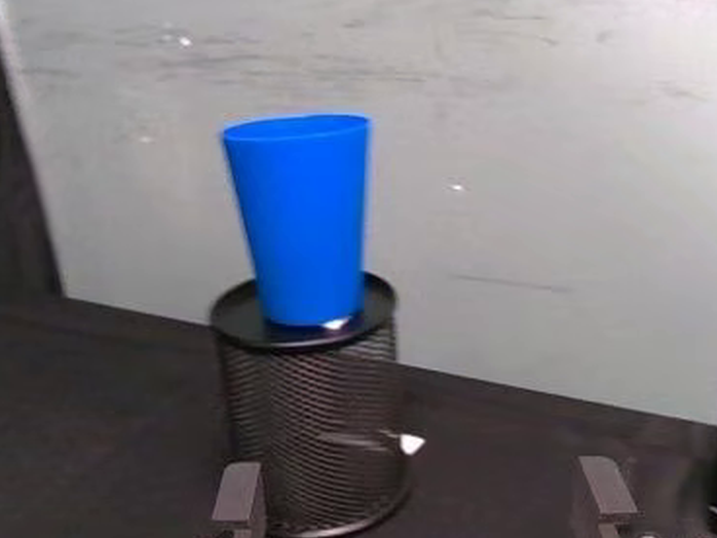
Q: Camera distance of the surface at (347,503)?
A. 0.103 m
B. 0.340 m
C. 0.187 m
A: B. 0.340 m
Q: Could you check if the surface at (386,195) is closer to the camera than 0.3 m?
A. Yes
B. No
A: B. No
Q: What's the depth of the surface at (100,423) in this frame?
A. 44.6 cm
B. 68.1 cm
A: A. 44.6 cm
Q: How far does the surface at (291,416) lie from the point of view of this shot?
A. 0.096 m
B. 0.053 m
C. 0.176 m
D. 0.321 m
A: D. 0.321 m
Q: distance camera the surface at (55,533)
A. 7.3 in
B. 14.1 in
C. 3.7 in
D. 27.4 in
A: B. 14.1 in
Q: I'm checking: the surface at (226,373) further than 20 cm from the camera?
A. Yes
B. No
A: A. Yes
